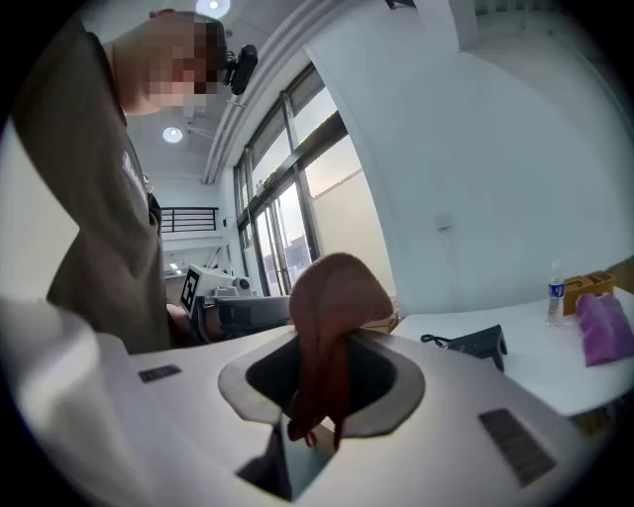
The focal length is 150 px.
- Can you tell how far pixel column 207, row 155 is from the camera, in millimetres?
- About 3688 millimetres
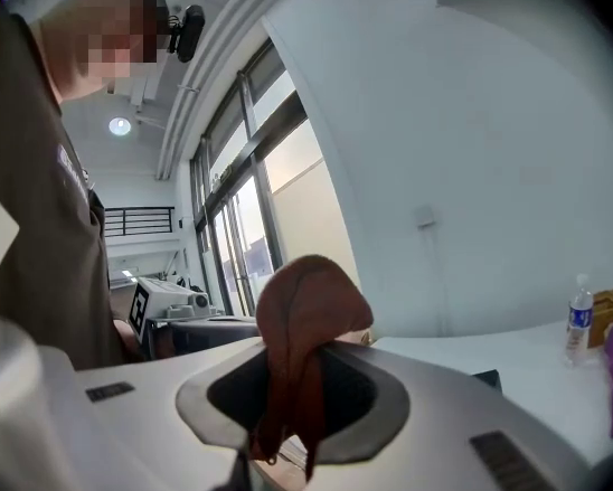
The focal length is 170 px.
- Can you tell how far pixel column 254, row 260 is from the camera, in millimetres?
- About 1933 millimetres
